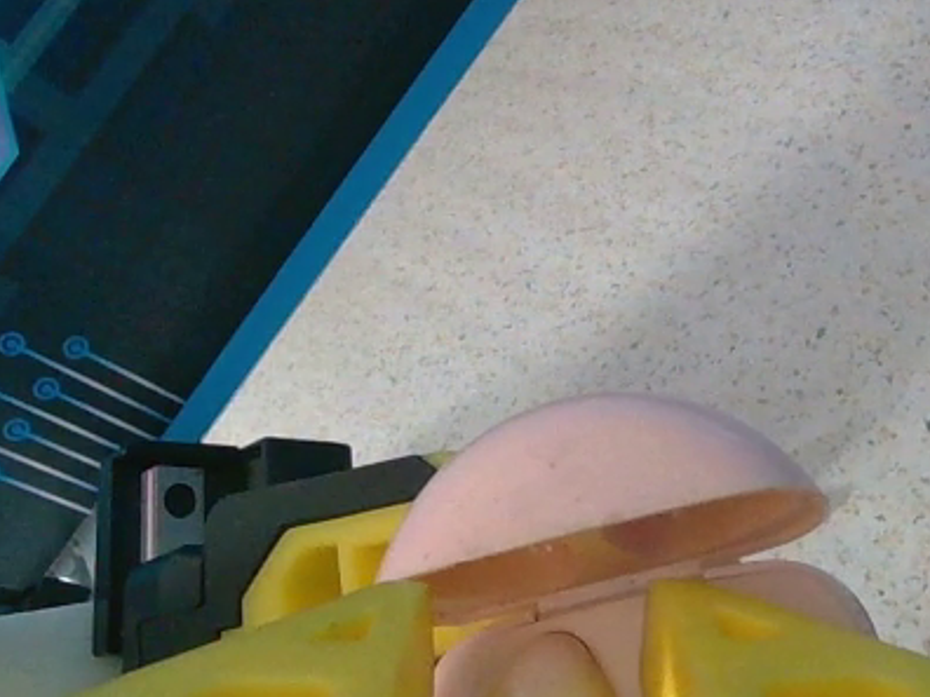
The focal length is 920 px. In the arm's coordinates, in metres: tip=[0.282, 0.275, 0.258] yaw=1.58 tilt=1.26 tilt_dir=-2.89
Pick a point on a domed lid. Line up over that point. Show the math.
Domed lid: at (597, 486)
Going straight down, the gripper lands at: (538, 625)
Error right in the picture ≈ 0.013 m
Error up in the picture ≈ 0.007 m
Picture right, in the arm's axes = (cos(yaw), sin(yaw)) = (cos(1.58), sin(1.58)) = (-0.009, 1.000)
Picture up, in the arm's axes = (-sin(yaw), cos(yaw)) = (-1.000, -0.009)
Move = error right × picture right + error up × picture up = 0.013 × (-0.009, 1.000) + 0.007 × (-1.000, -0.009) = (-0.007, 0.013) m
New position = tip + move = (0.282, 0.275) + (-0.007, 0.013) = (0.275, 0.288) m
Length of the move = √((-0.007)² + 0.013²) = 0.015 m
Already lined up (within 0.02 m)? 0.015 < 0.02, so yes
